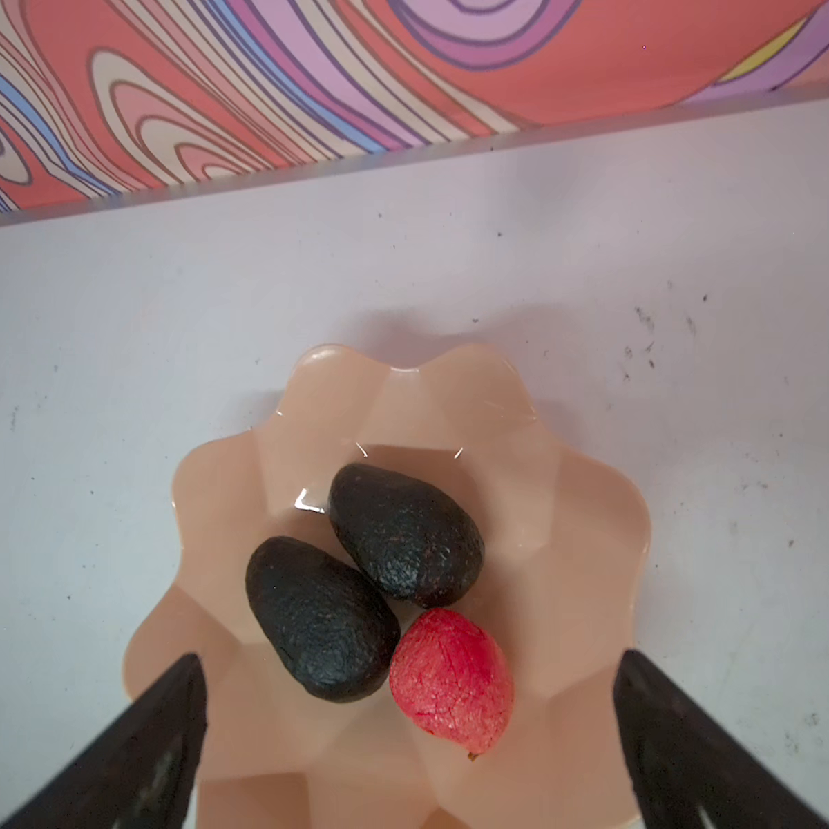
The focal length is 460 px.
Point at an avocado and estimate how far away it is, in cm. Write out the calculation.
Location: (408, 537)
Edge pixels: (336, 474), (468, 588)
Size in pixels = √((468 − 336)² + (588 − 474)²) = 174 px
True size ≈ 8.9 cm
Distance from the camera = focal length × true size / size in pixels = 460 × 8.9 / 174 = 23.5 cm
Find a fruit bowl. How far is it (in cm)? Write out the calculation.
Location: (302, 764)
Edge pixels: (170, 586), (637, 586)
Size in pixels = 637 − 170 = 467 px
True size ≈ 23.3 cm
Distance from the camera = focal length × true size / size in pixels = 460 × 23.3 / 467 = 23.0 cm
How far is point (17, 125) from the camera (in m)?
0.431
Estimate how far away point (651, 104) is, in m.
0.370
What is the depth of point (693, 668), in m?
0.231
